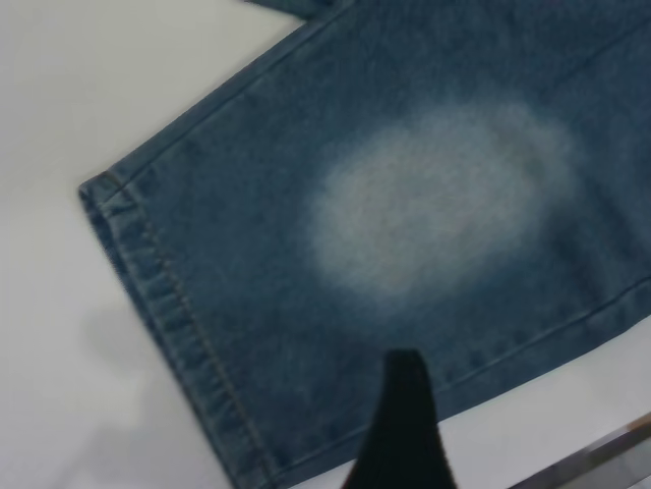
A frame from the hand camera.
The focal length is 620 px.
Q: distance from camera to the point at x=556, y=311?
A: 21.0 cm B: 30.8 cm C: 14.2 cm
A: B: 30.8 cm
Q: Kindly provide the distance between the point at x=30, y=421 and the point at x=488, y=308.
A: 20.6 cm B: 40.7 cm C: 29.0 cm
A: A: 20.6 cm
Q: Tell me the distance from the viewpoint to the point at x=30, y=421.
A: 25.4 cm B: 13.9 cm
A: A: 25.4 cm
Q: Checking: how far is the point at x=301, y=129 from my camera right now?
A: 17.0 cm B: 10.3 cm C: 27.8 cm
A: C: 27.8 cm
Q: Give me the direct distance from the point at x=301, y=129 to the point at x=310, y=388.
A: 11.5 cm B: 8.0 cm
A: A: 11.5 cm
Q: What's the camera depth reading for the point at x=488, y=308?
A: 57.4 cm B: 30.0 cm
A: B: 30.0 cm
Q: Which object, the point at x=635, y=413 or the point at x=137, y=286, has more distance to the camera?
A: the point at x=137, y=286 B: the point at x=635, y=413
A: B: the point at x=635, y=413
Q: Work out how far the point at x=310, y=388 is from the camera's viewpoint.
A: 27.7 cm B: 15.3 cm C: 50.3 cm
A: A: 27.7 cm
